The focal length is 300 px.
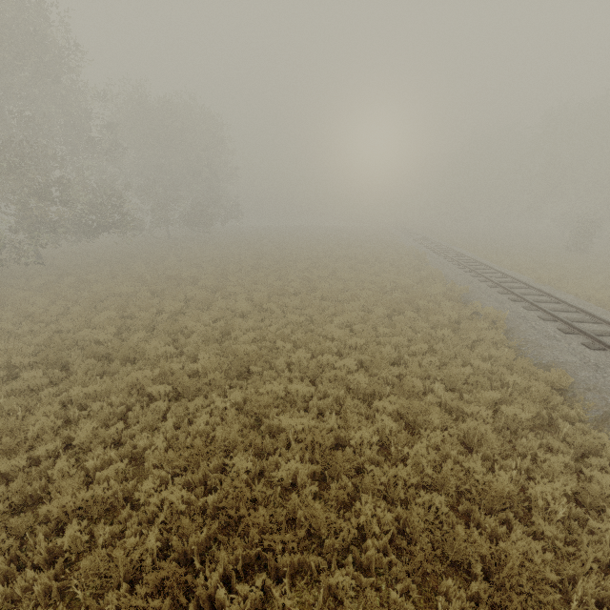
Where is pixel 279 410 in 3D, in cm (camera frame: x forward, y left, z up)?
(722, 60, -249)

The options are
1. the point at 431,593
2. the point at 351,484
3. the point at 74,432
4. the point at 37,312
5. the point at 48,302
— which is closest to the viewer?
the point at 431,593

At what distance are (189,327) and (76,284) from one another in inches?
434

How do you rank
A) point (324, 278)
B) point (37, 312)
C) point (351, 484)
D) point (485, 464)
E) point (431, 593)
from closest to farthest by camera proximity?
1. point (431, 593)
2. point (351, 484)
3. point (485, 464)
4. point (37, 312)
5. point (324, 278)

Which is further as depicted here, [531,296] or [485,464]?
[531,296]

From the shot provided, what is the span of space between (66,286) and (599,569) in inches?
878

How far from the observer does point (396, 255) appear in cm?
2656

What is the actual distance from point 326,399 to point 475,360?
4.82 meters

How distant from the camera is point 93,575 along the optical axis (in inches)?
165

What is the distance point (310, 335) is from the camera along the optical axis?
33.8 ft

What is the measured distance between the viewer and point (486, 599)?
3.75 m

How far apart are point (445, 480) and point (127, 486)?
5620mm

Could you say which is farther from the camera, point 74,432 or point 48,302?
point 48,302

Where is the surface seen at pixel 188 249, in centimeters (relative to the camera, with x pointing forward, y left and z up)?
(2972, 1138, 543)

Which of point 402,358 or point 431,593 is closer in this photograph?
point 431,593

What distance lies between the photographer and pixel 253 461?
19.3 feet

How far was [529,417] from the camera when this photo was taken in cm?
679

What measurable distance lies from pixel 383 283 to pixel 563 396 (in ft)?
33.3

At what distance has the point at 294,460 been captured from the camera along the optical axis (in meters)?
5.53

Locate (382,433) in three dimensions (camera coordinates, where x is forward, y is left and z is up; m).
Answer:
(6.72, -1.71, -2.83)

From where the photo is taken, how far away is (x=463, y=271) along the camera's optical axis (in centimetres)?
2019
